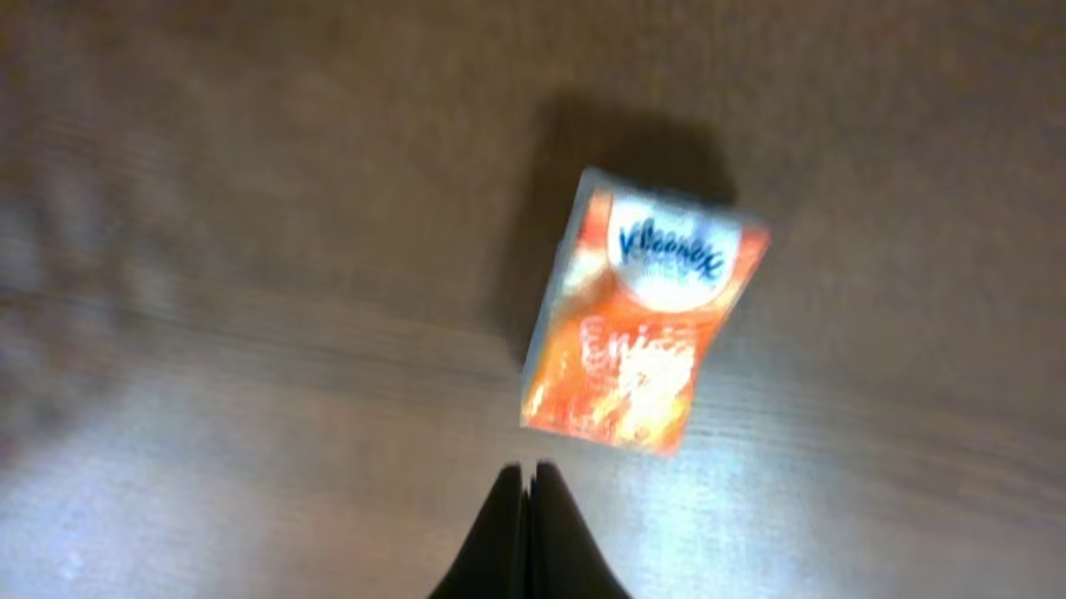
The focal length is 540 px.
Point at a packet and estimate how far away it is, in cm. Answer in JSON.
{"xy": [657, 258], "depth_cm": 14.1}
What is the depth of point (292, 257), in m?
0.169
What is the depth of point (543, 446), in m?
0.199
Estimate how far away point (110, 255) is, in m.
0.167
